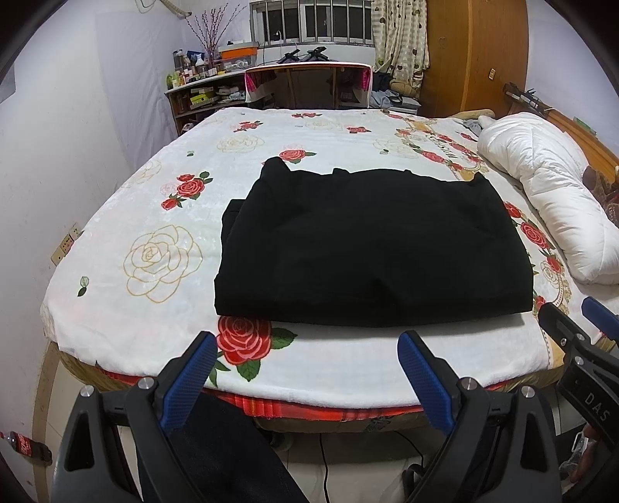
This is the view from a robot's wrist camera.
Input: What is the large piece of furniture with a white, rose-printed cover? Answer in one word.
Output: Bed
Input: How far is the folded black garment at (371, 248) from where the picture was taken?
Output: The z-distance from the camera to the folded black garment at (371, 248) is 0.381 meters.
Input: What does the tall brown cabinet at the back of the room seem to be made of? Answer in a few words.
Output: Brown wood
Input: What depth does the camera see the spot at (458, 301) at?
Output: The spot at (458, 301) appears at a camera distance of 0.311 meters.
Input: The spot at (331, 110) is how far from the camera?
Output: The spot at (331, 110) sits 1.128 meters from the camera.
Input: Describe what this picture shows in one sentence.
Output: A folded black piece of clothing or cloth lies on a bed with a white rose-printed cover, with black and blue gripper fingers in the foreground and a cluttered desk, a window and a wooden cabinet behind.
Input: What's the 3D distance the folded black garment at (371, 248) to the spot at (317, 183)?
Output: The Euclidean distance from the folded black garment at (371, 248) to the spot at (317, 183) measures 0.208 meters.
